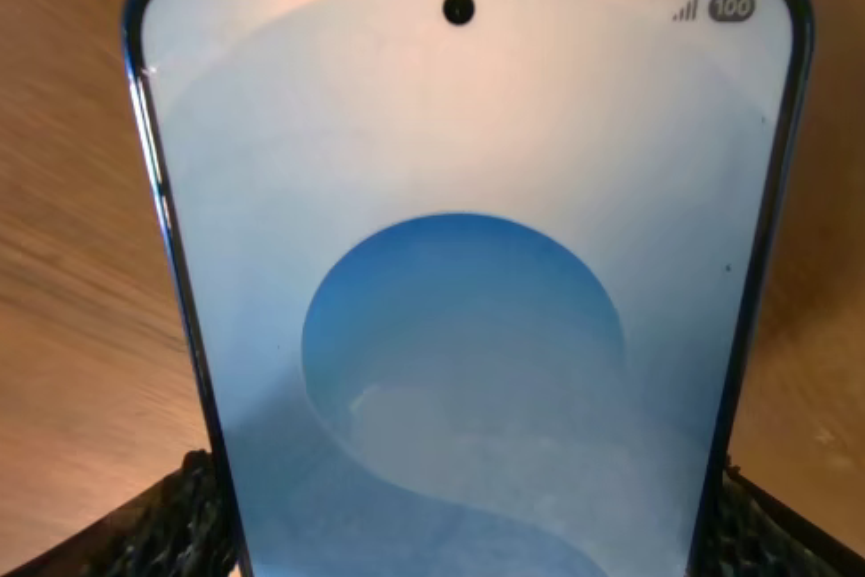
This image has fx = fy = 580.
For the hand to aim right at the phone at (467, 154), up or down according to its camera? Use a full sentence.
To be aimed dead at the phone, I should move in my camera view up.
